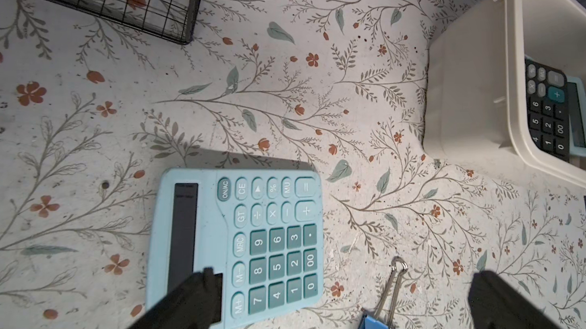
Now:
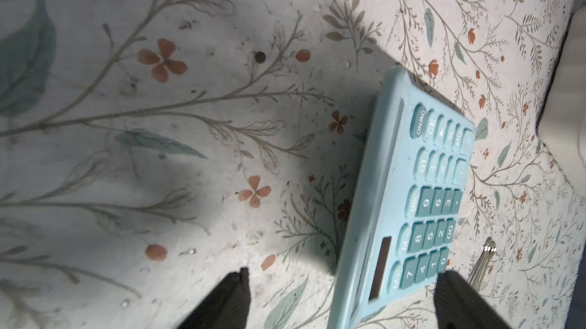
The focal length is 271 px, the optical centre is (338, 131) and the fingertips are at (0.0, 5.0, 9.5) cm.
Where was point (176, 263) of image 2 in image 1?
[64, 319]
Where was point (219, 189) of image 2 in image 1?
[89, 268]
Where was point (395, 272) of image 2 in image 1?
[234, 300]
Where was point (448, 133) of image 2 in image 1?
[268, 187]
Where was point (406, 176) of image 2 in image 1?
[224, 228]
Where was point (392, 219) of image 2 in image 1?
[217, 260]
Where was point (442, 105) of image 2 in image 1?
[257, 170]
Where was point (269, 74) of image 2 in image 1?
[115, 192]
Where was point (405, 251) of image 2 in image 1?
[246, 283]
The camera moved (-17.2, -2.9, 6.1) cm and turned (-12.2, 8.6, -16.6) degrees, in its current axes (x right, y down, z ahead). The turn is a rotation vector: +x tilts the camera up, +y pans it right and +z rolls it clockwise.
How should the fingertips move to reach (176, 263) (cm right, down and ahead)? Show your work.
In image 1: (64, 319)
Lens distortion: small
Corrected for the turn = (64, 319) rotated by (12.2, -8.6, 16.6) degrees = (-41, 176)
Shift in x = -41 − 176 = -217 px
Pixels from centre = -41 − 338 = -379 px
Depth = (focal length × move right − pixels from centre × move ahead) ÷ shift = (271 × (-17.2) − (-379) × 6.1) ÷ (-217) = (-4661.2 − (-2311.9)) ÷ (-217) = -2349.3 ÷ (-217) = 10.8 cm
Right of the camera ≈ -6.5 cm
Down from the camera ≈ 4.9 cm
From the fingertips = (right, down, depth) − fingertips = (-6.5, 4.9, 10.8) − (0.0, 5.0, 9.5) = (-6.5, -0.1, 1.3) cm
Between the fingers? no
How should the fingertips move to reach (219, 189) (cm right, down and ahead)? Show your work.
In image 1: (89, 268)
Lens distortion: small
Corrected for the turn = (89, 268) rotated by (12.2, -8.6, 16.6) degrees = (-5, 131)
Shift in x = -5 − 219 = -224 px
Pixels from centre = -5 − 338 = -343 px
Depth = (focal length × move right − pixels from centre × move ahead) ÷ shift = (271 × (-17.2) − (-343) × 6.1) ÷ (-224) = (-4661.2 − (-2092.3)) ÷ (-224) = -2568.9 ÷ (-224) = 11.5 cm
Right of the camera ≈ -5.0 cm
Down from the camera ≈ 2.3 cm
From the fingertips = (right, down, depth) − fingertips = (-5.0, 2.3, 11.5) − (0.0, 5.0, 9.5) = (-5.0, -2.7, 2.0) cm
Between the fingers? no
